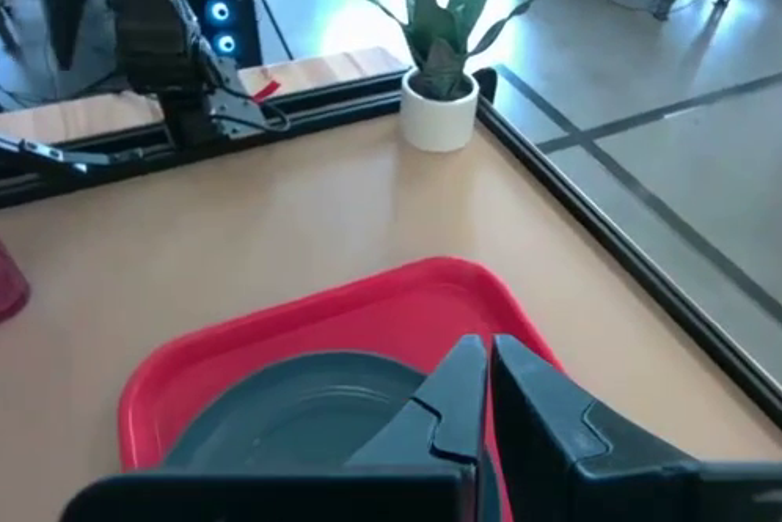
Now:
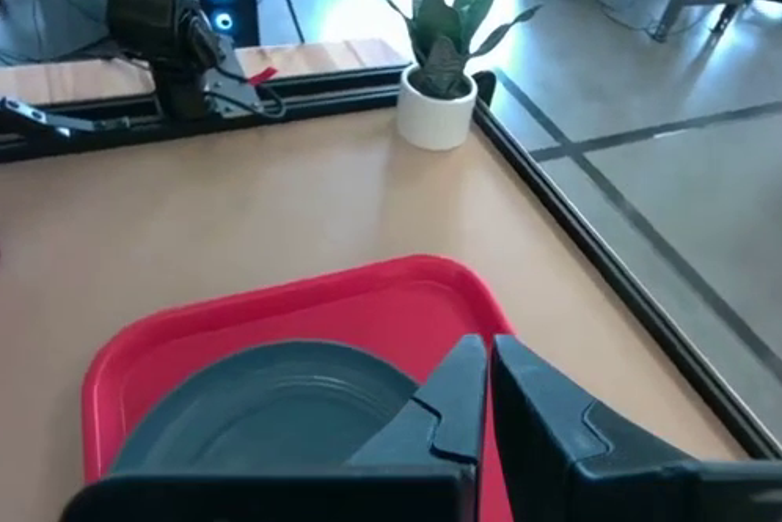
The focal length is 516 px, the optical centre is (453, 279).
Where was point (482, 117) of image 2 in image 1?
[486, 114]
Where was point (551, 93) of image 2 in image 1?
[556, 83]
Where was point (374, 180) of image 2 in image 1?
[384, 187]
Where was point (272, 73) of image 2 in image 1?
[275, 90]
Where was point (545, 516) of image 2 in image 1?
on the gripper
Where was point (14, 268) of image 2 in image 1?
[45, 302]
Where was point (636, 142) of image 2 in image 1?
[647, 124]
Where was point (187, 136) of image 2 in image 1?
[198, 160]
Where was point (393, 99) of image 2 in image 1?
[395, 105]
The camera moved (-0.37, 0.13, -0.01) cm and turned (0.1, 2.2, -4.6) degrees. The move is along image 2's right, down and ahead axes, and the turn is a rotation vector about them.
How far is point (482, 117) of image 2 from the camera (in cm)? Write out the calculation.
Match in image 1: (486, 114)
Lens distortion: small
With the camera's turn undone = (486, 114) rotated by (-0.1, -2.2, 4.6) degrees = (479, 118)
Parallax in x = 479 - 482 = -3 px, too small to triangulate
Depth by eye ≈ 70.9 cm
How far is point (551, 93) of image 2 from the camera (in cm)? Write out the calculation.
Match in image 1: (556, 83)
Lens distortion: small
With the camera's turn undone = (556, 83) rotated by (-0.1, -2.2, 4.6) degrees = (551, 94)
Parallax in y = 94 - 93 = 1 px, too small to triangulate
Depth by eye ≈ 242.4 cm
